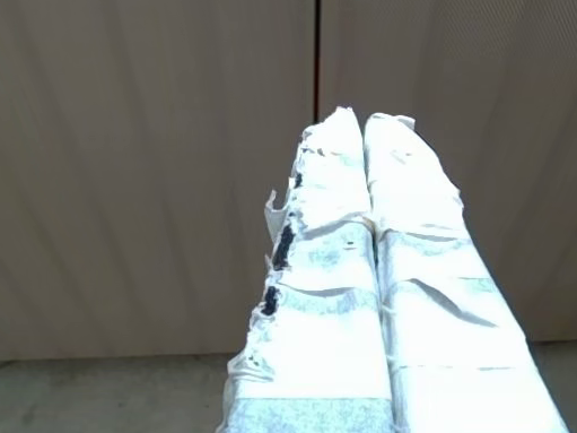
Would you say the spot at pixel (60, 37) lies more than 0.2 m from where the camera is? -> Yes.
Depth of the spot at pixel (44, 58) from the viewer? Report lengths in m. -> ~0.376 m.
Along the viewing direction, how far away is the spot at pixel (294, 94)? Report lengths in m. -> ~0.406 m.
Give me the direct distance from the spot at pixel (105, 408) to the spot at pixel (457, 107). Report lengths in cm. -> ~50.7 cm.
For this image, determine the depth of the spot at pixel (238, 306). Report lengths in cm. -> ~64.0 cm.
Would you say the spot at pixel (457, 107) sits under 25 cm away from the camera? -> No.
